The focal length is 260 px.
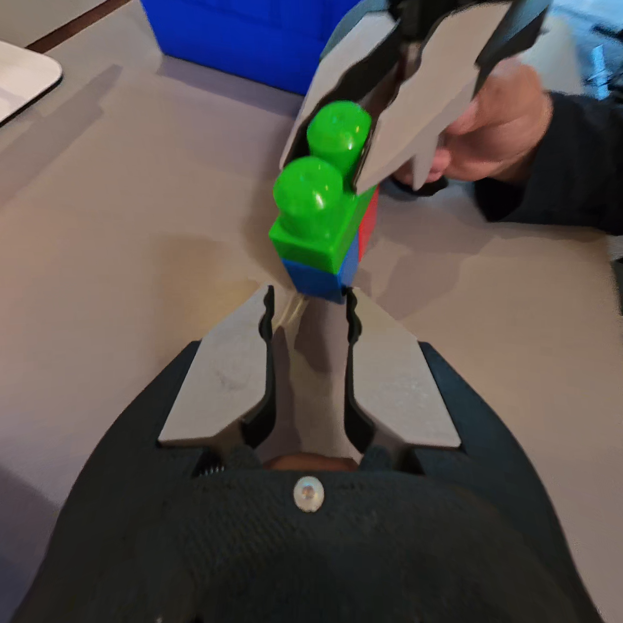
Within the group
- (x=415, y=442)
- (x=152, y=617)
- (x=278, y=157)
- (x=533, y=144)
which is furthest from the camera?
(x=278, y=157)

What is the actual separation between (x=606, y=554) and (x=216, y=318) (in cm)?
26.8

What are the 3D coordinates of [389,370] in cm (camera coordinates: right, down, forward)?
(2.4, 1.8, 8.2)

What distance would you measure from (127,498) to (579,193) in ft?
1.149

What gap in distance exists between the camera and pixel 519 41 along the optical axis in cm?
10.5

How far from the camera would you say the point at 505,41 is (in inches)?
3.98

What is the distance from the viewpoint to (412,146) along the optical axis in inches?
4.17

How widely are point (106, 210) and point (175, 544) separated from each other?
23.4 cm

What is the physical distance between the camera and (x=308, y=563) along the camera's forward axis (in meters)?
0.042

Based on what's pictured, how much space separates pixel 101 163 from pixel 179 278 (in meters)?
0.130

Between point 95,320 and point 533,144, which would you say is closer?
point 95,320

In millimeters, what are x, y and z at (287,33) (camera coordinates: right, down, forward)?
(-22, -250, 235)

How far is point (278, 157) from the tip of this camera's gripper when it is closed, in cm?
15.9

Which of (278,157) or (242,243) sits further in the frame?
(278,157)

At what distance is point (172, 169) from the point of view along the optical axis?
221 millimetres

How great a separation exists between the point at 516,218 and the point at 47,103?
1.440 feet

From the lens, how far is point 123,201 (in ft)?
0.665

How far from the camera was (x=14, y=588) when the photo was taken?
0.383 ft

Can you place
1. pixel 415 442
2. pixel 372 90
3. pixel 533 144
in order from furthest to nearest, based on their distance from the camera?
pixel 533 144
pixel 372 90
pixel 415 442

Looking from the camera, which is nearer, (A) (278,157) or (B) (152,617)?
(B) (152,617)

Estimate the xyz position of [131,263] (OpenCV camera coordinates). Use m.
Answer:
(-0.126, -0.033, 0.184)

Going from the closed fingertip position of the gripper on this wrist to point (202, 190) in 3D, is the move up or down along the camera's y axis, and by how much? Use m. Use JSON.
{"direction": "up", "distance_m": 0.086}

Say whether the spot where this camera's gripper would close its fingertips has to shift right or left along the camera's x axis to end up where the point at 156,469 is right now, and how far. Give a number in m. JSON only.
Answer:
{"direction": "left", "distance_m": 0.033}

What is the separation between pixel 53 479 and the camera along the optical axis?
0.437 feet

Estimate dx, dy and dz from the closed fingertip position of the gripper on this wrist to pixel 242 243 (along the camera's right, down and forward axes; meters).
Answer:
(-0.053, -0.038, 0.049)

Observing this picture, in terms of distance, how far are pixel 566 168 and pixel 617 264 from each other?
1.316 ft

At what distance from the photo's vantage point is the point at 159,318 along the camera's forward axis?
0.562 ft
